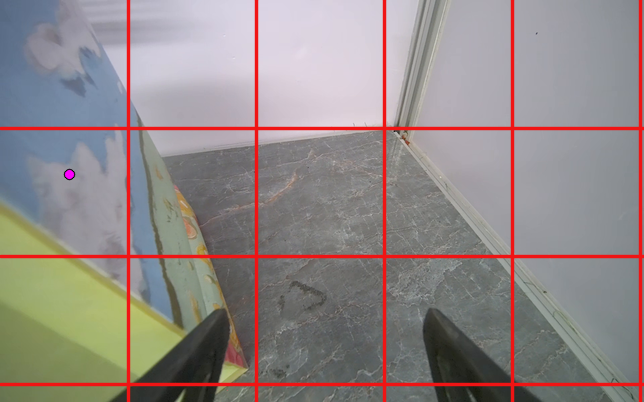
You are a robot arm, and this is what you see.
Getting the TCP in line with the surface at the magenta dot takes 4 inches to the left and 2 inches up.
